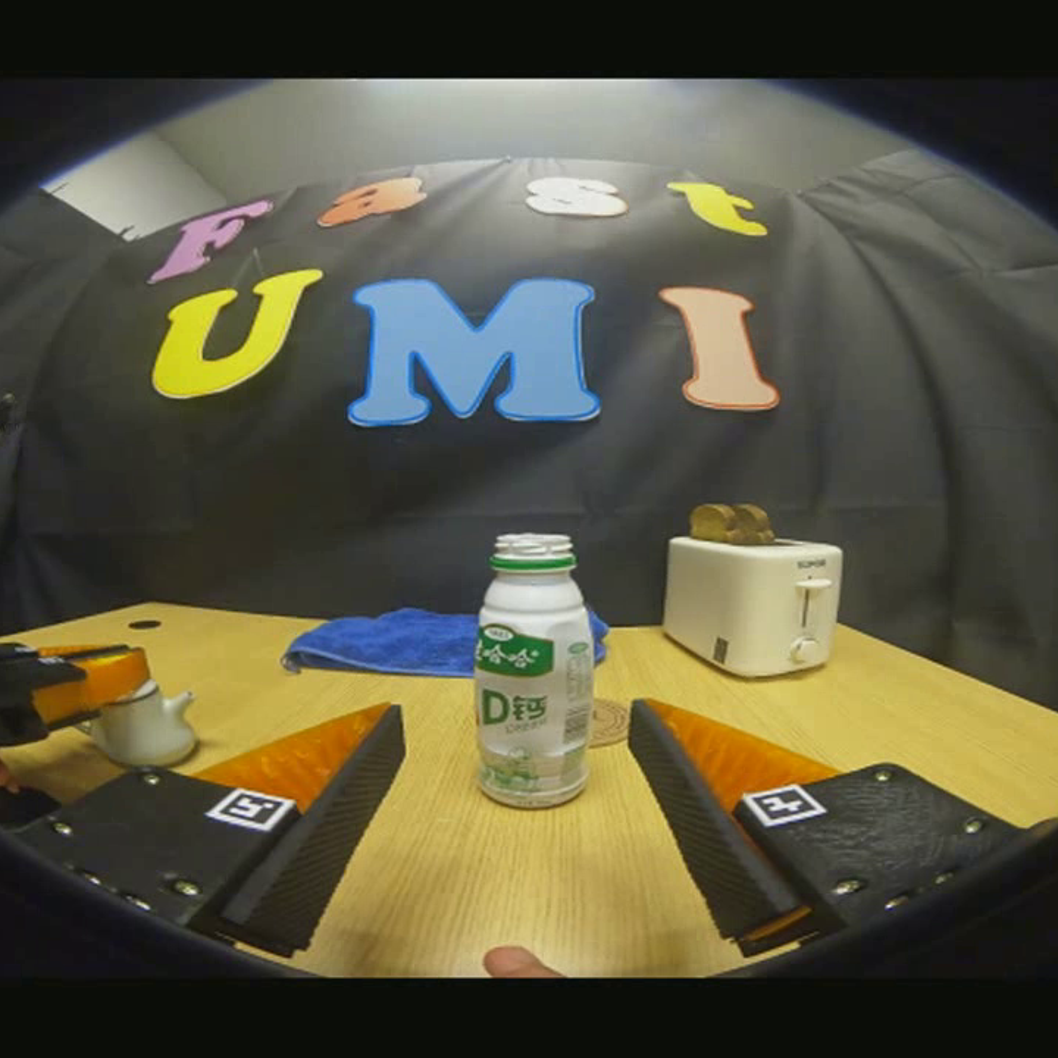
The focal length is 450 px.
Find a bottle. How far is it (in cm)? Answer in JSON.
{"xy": [534, 659], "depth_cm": 19.9}
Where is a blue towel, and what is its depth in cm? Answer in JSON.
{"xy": [409, 641], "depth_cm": 48.8}
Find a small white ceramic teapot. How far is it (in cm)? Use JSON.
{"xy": [141, 732], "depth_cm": 19.2}
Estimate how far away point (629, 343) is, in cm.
54.7
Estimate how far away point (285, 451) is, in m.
0.596
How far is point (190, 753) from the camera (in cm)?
23.3
